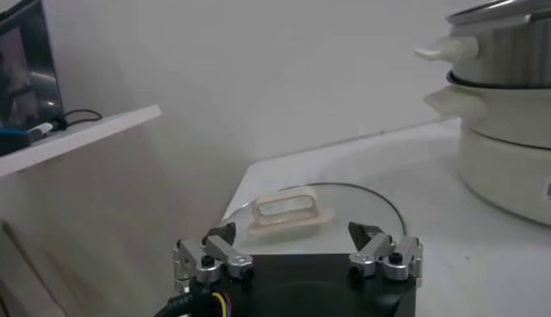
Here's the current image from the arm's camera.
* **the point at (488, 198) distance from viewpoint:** 13.2in
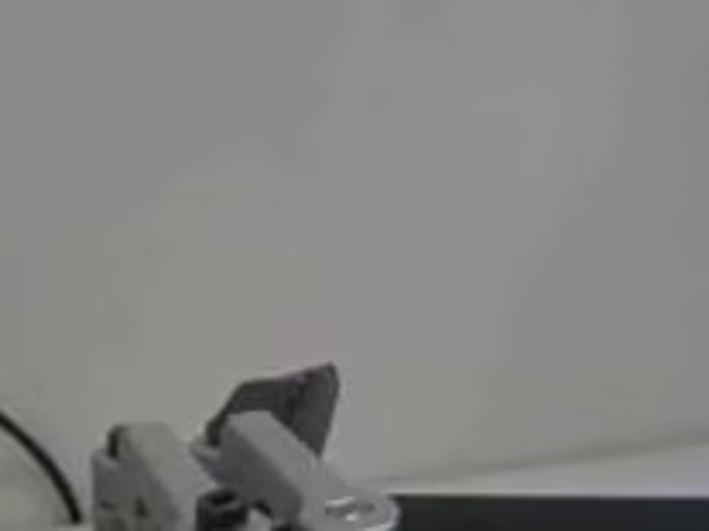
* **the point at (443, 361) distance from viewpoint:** 27.4in
